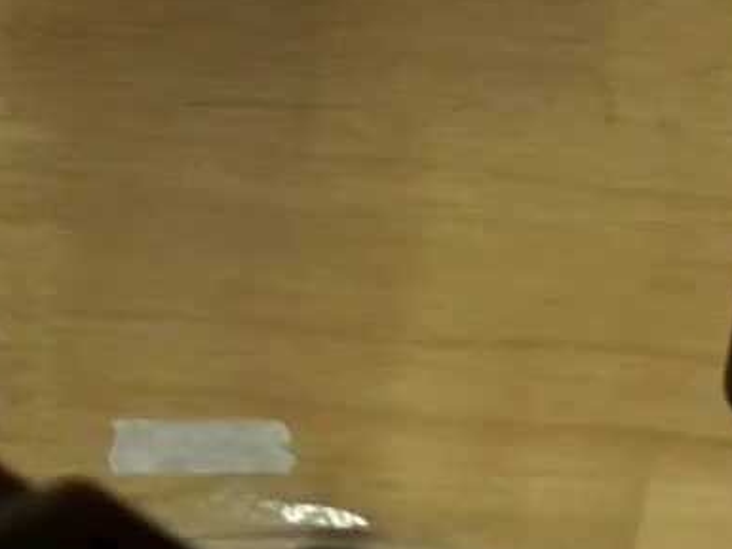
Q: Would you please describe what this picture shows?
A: The picture shows a brown wood-grain surface with a pale, tape-like strip near the lower left, a shiny patch beside it at the bottom, and dark blurry shapes at the edges.
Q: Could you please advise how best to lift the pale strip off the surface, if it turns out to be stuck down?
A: Peel slowly from one end.
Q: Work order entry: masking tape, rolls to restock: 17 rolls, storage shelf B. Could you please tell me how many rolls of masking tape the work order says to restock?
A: 17 rolls
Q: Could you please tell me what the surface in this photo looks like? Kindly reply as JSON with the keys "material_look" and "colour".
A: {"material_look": "wood grain", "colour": "light brown"}
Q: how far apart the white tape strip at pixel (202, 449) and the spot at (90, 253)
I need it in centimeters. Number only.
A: 5.2
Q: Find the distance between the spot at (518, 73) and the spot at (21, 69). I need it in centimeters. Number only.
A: 10.4
